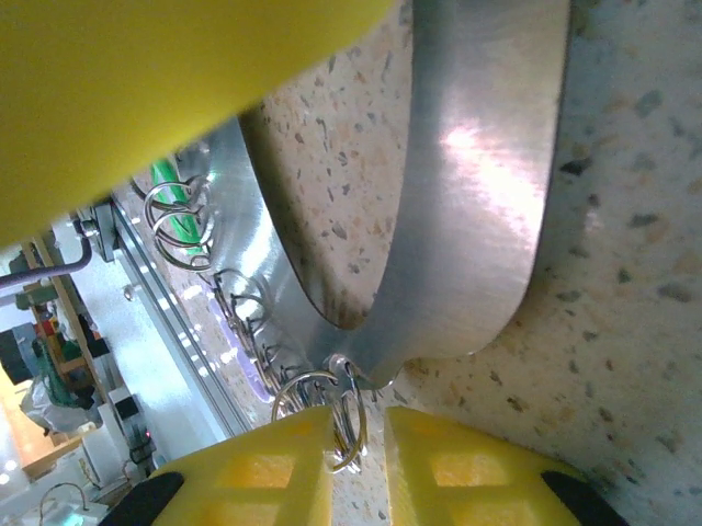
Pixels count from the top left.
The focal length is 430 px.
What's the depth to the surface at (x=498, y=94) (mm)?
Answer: About 50 millimetres.
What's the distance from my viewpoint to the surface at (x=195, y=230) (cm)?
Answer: The camera is 14.1 centimetres from the surface at (x=195, y=230).
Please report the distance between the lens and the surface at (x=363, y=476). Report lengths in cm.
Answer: It's 12.0 centimetres away.
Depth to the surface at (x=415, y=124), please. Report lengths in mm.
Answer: I'd estimate 60 millimetres.
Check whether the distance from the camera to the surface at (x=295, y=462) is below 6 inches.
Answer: yes
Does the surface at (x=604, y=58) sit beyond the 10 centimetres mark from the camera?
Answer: no
